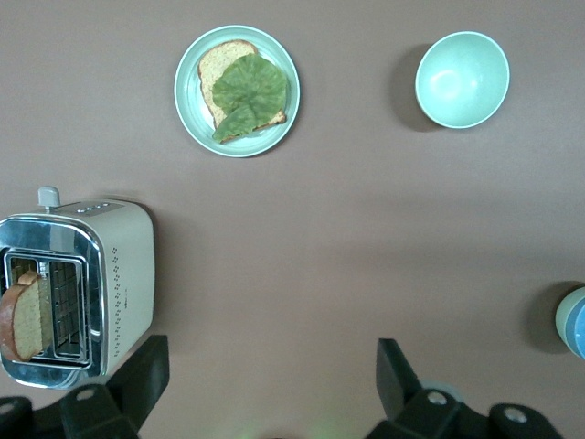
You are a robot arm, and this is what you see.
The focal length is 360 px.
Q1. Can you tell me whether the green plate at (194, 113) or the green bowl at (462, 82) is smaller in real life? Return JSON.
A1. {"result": "green bowl"}

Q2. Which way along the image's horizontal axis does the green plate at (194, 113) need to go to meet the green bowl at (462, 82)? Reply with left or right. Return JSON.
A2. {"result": "right"}

